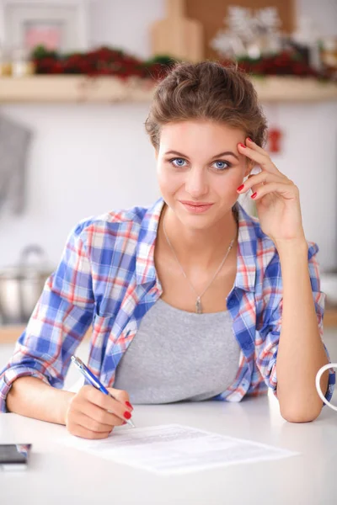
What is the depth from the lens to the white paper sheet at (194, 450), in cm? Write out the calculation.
Edge pixels: (65, 439), (295, 454)
Real span parallel to the image plane ≈ 29.2 cm
Apparent span = sqrt((295 - 65)^2 + (454 - 439)^2) = 230 px
Focal length ≈ 1050 px
Distance from the camera = focal length * real span / apparent span = 1050 * 29.2 / 230 = 133.3 cm
